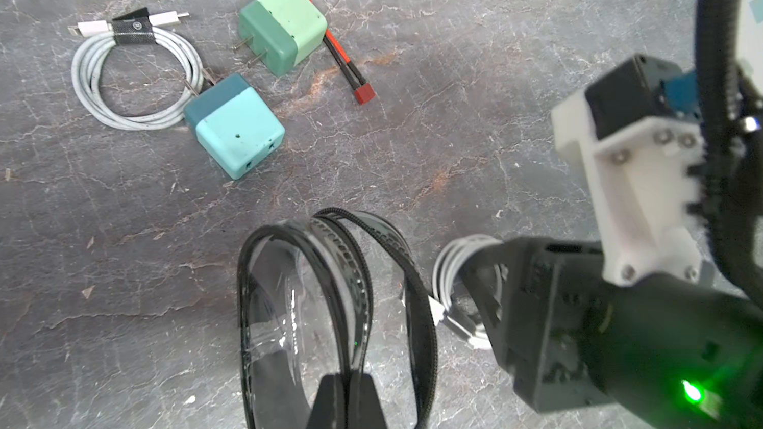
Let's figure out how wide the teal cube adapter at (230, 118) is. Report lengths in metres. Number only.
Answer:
0.043
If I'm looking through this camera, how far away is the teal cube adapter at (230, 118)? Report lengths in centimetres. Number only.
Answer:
19.7
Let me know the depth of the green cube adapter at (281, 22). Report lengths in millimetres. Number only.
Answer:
222
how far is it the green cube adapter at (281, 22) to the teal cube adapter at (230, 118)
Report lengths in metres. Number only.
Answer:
0.072
